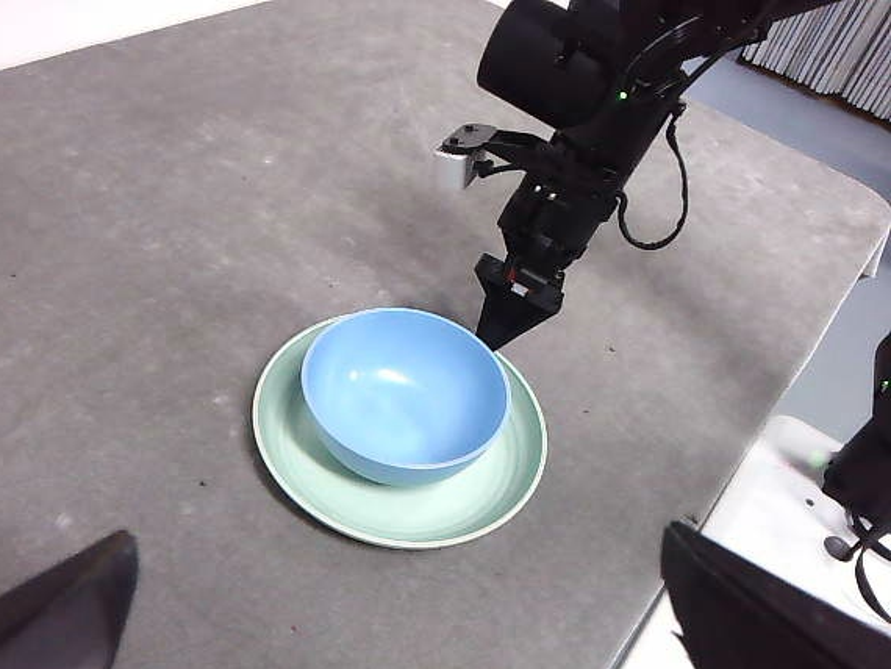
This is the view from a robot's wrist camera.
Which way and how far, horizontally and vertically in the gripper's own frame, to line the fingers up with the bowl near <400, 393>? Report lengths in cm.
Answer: 0.2 left and 12.3 down
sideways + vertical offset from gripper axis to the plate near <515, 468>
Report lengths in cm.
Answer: 7.7 right and 16.0 down
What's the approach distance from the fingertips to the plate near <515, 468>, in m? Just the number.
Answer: 0.332
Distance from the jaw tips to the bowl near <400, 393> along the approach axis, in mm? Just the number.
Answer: 378
